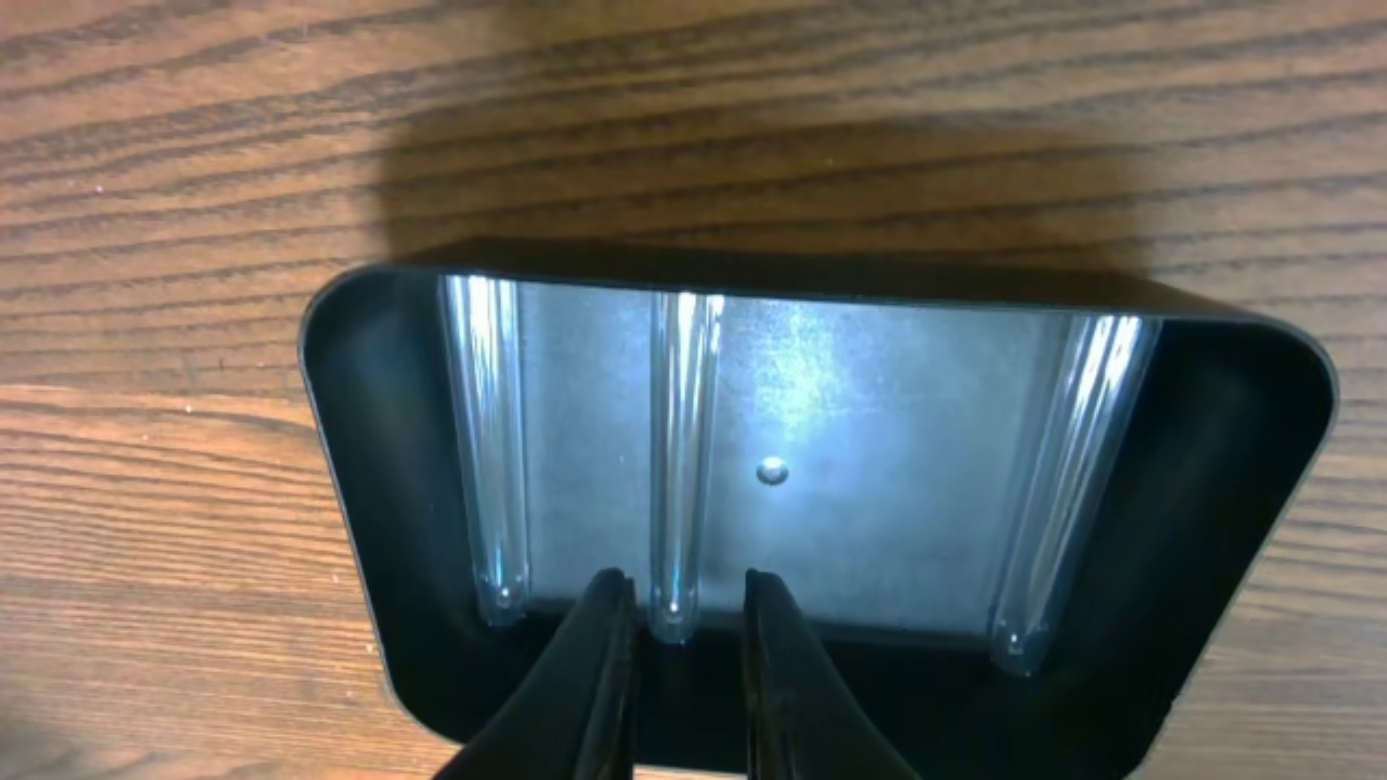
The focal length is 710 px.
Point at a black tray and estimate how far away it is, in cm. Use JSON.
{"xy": [1214, 566], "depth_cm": 14.5}
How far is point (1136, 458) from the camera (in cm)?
16.8
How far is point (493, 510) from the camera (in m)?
0.20
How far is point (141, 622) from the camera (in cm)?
23.7
